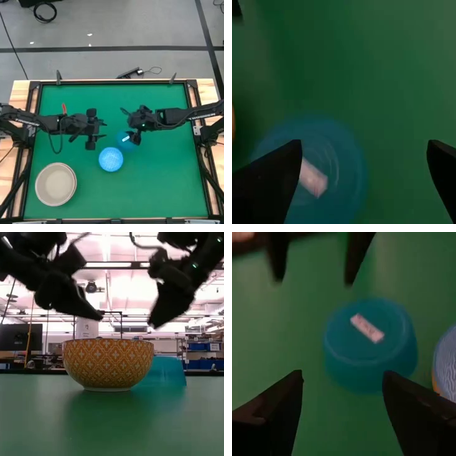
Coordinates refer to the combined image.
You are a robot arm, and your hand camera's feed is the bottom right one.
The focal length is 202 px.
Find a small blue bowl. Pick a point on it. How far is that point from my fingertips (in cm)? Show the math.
Where the fingertips would meet: pixel (347, 381), depth ≈ 11.0 cm
Small blue bowl: pixel (370, 344), depth ≈ 20.5 cm
Ahead = object depth - fingertip depth = 20.5 - 11.0 = 9.5 cm
Right of the fingertips ≈ 3.2 cm
Down from the fingertips ≈ -2.1 cm
Straight-line distance = sqrt(ahead^2 + right^2 + down^2) = sqrt(9.5^2 + 3.2^2 + (-2.1)^2) = 10.2 cm
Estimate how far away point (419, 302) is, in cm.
28.1
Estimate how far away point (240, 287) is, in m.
0.433
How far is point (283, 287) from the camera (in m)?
0.390
